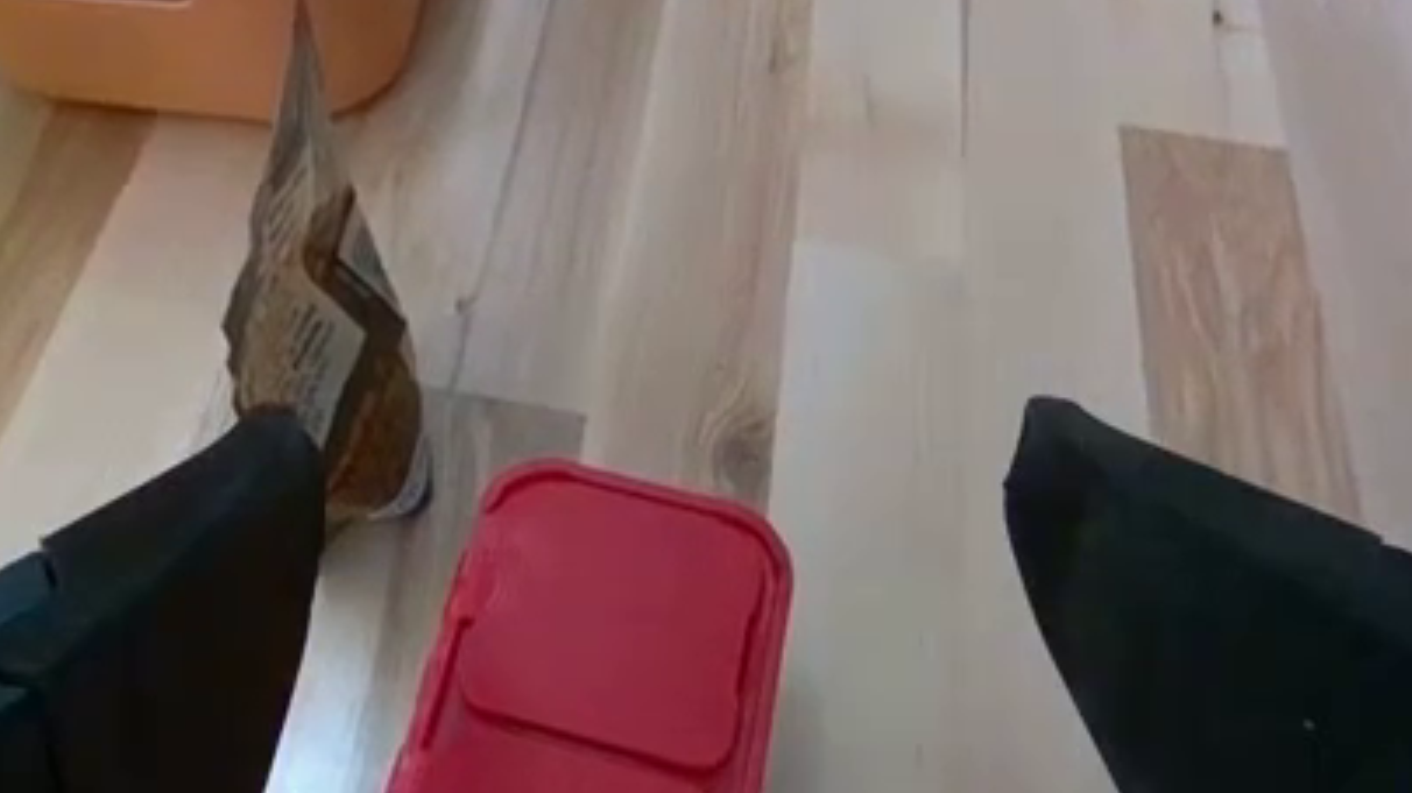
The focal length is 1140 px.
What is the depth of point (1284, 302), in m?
0.288
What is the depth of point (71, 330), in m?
0.278
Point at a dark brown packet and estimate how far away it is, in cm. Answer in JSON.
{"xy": [323, 309], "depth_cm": 21.1}
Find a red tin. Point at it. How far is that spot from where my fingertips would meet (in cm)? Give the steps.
Where the fingertips would meet: at (664, 463), depth ~ 11.0 cm
Red tin: at (592, 717), depth ~ 15.3 cm
Forward = object depth - fingertip depth = 15.3 - 11.0 = 4.3 cm
Right of the fingertips ~ -0.6 cm
Down from the fingertips ~ 4.2 cm
Straight-line distance = sqrt(forward**2 + right**2 + down**2) = sqrt(4.3**2 + (-0.6)**2 + 4.2**2) = 6.0 cm
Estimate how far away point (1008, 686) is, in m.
0.236
